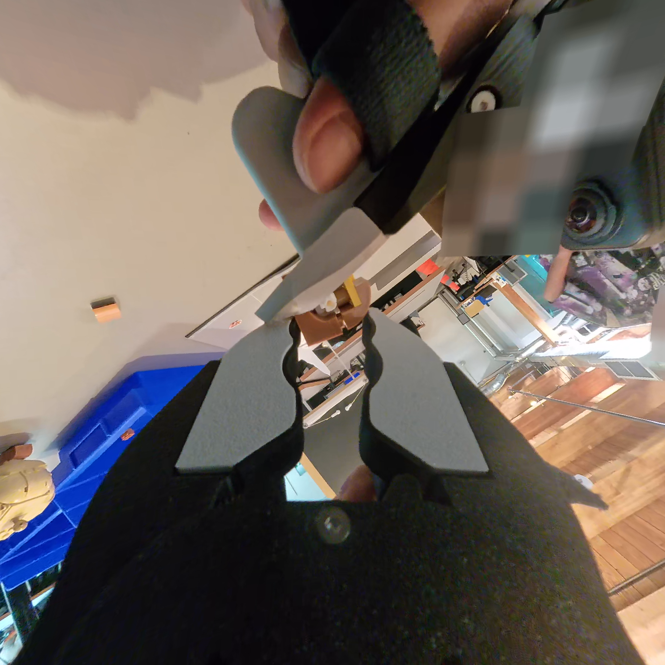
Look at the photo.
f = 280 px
* **nearer the camera, pixel (657, 510) or pixel (421, 156):** pixel (421, 156)
* **line length pixel (11, 494) to pixel (228, 77) (centimeters):** 40.7
* **pixel (207, 76) z-depth (centimeters):** 15.0
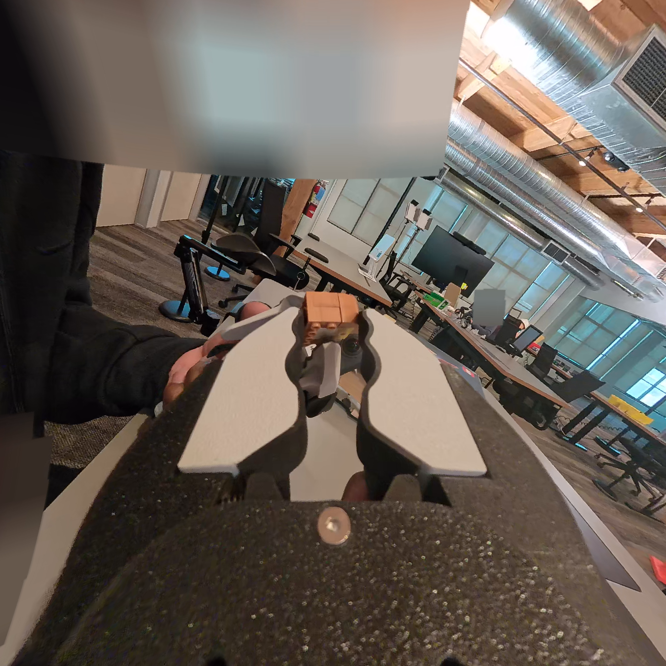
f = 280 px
* **nearer the camera, pixel (611, 107) or pixel (399, 345):** pixel (399, 345)
* **line length pixel (611, 107) to pixel (591, 485) (centimeters):** 347.7
* **pixel (591, 485) z-depth (centimeters):** 299.8
